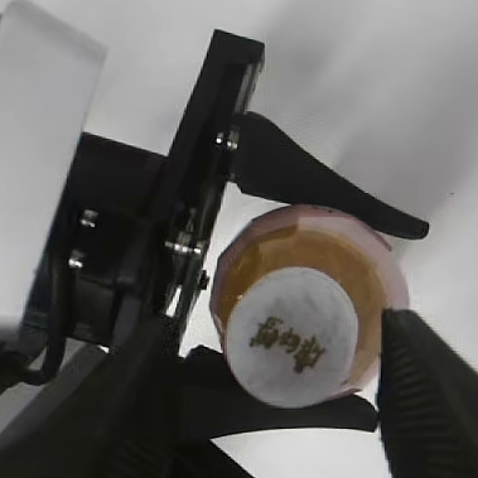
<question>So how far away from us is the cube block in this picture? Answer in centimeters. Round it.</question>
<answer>Not in frame</answer>
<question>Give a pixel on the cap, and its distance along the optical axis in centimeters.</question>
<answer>294,336, 14 cm</answer>
